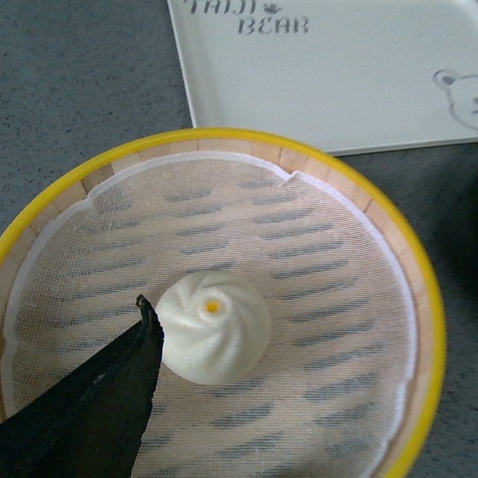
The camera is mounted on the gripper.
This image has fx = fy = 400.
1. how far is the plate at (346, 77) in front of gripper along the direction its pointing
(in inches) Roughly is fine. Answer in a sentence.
It's 14 in.
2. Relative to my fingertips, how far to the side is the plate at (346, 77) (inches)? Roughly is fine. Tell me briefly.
Something like 2 in right.
